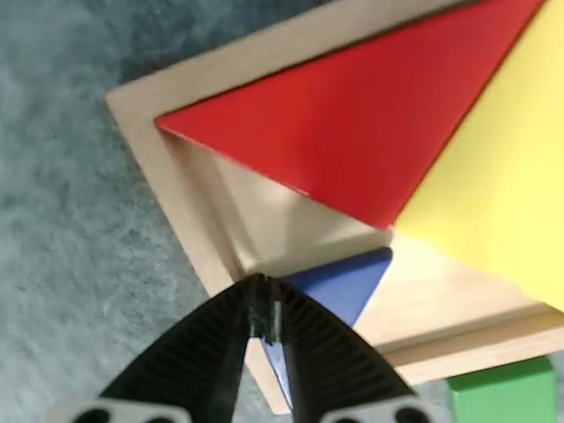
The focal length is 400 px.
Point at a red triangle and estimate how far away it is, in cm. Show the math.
Pixel: (347, 127)
Edge pixels: (345, 49), (402, 206)
Apparent size = sqrt((402 - 345)^2 + (206 - 49)^2) = 167 px
True size ≈ 4.3 cm
Depth = focal length * true size / apparent size = 400 * 4.3 / 167 = 10.3 cm
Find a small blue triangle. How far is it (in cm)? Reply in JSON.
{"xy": [344, 284], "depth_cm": 12.1}
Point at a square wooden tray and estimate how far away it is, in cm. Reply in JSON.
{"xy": [441, 319], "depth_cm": 13.3}
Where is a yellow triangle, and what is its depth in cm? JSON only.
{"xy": [488, 203], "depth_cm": 10.8}
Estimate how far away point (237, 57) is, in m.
0.097
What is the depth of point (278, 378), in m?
0.137
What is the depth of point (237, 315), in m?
0.104
